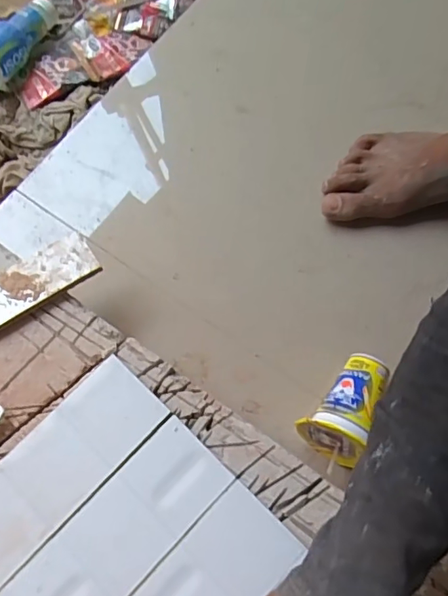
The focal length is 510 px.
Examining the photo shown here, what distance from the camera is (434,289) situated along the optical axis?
0.55 m

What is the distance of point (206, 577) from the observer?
1.263 ft

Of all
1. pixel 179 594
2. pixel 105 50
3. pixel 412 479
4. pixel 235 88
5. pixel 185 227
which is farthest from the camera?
pixel 105 50

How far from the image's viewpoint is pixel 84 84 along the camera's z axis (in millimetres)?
671

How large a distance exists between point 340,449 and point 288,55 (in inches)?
19.61

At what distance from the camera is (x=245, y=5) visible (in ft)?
2.21

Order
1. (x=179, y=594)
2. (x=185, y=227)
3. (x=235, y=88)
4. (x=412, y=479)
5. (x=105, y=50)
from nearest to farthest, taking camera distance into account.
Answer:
(x=412, y=479) → (x=179, y=594) → (x=185, y=227) → (x=235, y=88) → (x=105, y=50)

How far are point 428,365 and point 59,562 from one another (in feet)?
0.99

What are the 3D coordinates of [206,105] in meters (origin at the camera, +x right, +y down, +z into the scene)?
(-0.023, -0.235, 0.621)

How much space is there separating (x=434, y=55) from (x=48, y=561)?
2.407 ft

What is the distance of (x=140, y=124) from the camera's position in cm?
60.7

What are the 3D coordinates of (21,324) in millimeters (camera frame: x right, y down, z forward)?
(-184, 24, 449)

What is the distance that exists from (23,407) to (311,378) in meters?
0.28

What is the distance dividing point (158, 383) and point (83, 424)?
0.07m

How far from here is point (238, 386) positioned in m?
0.51

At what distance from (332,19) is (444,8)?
153 millimetres

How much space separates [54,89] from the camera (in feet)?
2.18

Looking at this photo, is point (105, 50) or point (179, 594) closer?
point (179, 594)

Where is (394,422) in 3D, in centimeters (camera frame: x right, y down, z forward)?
(9.8, 7.2, 30.6)

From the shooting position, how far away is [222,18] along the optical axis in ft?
2.18

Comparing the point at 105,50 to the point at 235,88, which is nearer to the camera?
the point at 235,88

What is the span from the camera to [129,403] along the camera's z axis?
42.6 centimetres
